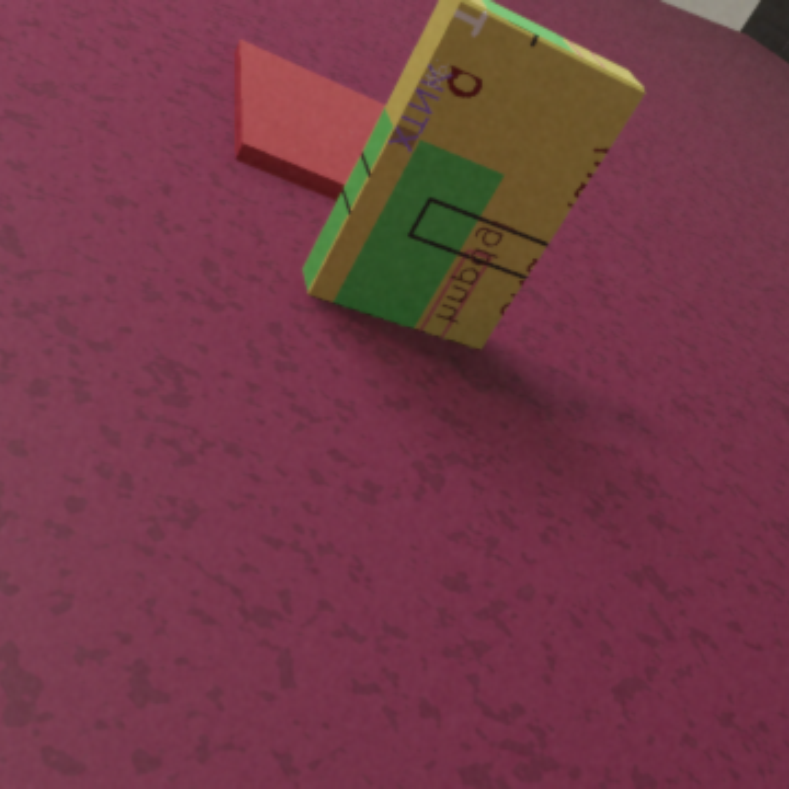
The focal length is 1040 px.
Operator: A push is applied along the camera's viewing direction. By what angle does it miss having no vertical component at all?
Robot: 30°
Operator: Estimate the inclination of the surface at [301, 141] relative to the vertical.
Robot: 90°
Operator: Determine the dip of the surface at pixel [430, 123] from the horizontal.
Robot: 90°
